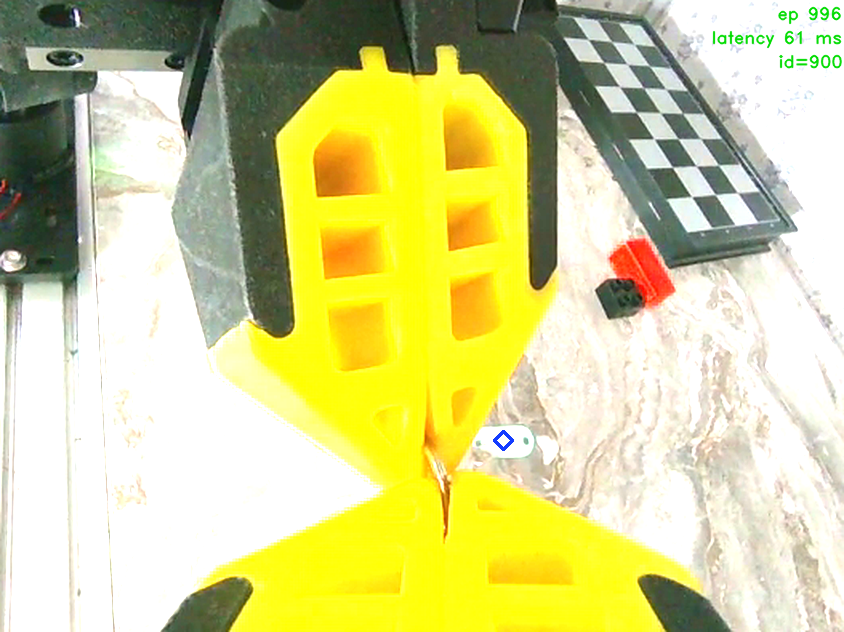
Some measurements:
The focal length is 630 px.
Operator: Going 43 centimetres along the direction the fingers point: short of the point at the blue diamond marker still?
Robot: No.
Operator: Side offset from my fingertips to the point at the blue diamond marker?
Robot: 4.9 centimetres to the right, more or less.
